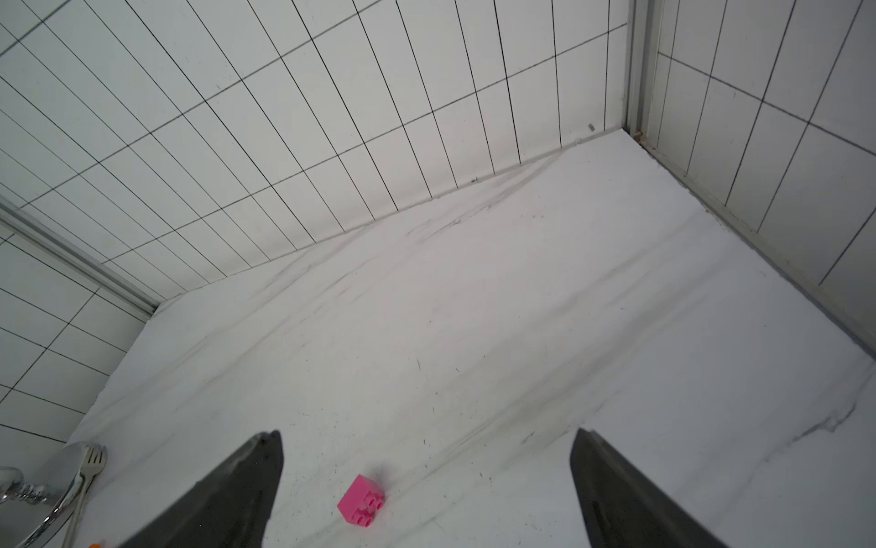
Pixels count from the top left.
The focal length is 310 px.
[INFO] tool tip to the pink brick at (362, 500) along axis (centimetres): 10.3
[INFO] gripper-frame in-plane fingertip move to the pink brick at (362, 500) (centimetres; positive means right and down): [-6.0, 21.2]
